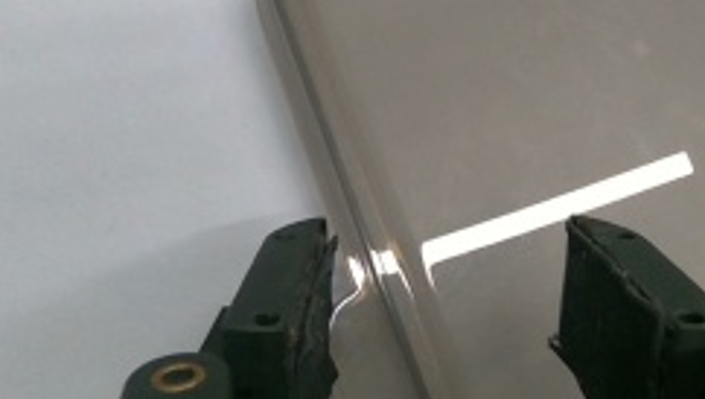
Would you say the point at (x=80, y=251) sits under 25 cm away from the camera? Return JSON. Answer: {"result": true}
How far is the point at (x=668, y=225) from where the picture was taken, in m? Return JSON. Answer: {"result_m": 0.146}
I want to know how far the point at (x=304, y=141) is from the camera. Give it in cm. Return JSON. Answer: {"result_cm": 13.5}
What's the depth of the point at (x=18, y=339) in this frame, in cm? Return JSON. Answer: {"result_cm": 10.9}
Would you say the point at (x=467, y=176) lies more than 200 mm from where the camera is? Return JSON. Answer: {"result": false}
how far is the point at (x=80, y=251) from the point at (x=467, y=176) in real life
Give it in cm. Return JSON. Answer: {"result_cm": 8.1}
